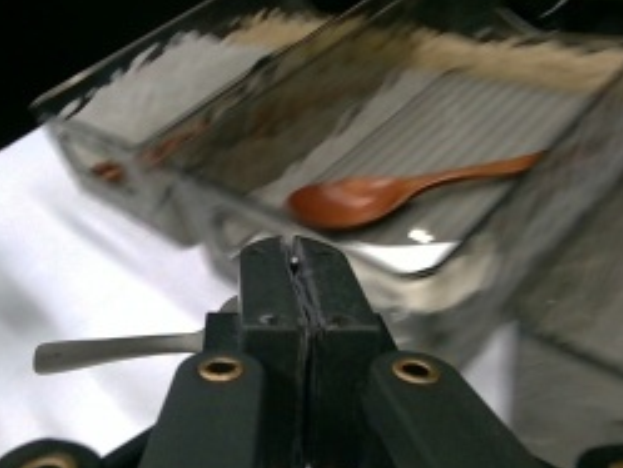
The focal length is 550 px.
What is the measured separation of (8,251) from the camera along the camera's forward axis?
0.372 metres

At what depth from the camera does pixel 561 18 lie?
36.6cm

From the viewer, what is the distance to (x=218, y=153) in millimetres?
317

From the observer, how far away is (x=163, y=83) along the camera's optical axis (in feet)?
1.482

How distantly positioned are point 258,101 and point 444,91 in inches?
6.15

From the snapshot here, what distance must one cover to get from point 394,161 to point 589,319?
6.04 inches

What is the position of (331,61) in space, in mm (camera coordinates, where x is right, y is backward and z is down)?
(11, -338, -105)

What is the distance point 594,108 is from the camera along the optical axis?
0.756ft

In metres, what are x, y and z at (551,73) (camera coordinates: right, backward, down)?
(0.154, -0.382, -0.105)

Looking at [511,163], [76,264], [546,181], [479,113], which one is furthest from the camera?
[479,113]

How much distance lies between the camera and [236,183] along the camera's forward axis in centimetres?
33.5

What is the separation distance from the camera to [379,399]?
69mm

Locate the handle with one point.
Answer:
[121,349]

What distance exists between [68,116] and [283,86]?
0.605ft

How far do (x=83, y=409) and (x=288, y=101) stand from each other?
20.8 centimetres

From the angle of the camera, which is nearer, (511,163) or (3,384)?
(3,384)

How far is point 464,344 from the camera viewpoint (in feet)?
0.753

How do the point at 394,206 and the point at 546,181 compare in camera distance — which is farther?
the point at 394,206
